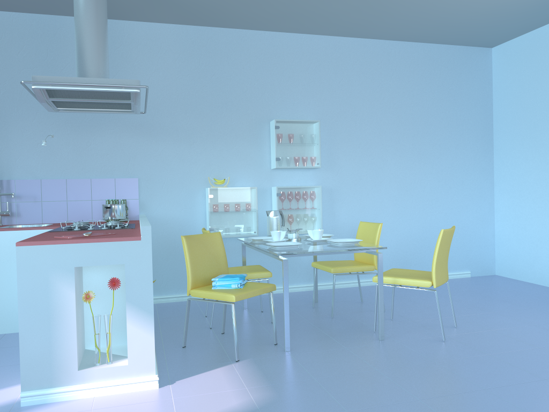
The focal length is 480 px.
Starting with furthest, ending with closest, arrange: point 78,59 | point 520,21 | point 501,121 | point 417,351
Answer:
point 501,121 > point 520,21 > point 78,59 > point 417,351

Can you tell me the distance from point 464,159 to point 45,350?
4.44 m

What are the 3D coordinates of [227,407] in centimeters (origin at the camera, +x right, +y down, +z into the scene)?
(-21, 89, 210)

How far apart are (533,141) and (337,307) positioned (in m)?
2.62

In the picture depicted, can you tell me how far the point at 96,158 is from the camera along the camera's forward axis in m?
4.11

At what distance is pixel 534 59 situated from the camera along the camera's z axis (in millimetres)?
4642

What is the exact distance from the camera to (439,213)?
5069 mm

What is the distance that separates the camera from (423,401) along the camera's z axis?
2.13m

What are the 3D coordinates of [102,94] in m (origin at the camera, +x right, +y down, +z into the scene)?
(-1.06, -0.69, 2.93)

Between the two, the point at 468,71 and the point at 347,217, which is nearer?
the point at 347,217

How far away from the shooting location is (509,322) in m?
3.35

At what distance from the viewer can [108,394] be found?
2.27 meters

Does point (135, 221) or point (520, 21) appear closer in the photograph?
point (135, 221)

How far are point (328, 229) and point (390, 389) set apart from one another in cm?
254

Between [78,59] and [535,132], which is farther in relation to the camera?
[535,132]

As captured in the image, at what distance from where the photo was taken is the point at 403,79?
4927mm

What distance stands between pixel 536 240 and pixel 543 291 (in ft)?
1.80

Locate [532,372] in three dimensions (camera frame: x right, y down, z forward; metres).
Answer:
(1.32, 0.85, 2.43)

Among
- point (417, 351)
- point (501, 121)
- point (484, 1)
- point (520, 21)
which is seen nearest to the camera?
point (417, 351)

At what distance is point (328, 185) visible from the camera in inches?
185

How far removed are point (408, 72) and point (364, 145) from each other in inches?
36.5

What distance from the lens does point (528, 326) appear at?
3235 millimetres

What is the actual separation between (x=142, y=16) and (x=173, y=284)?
2.36m
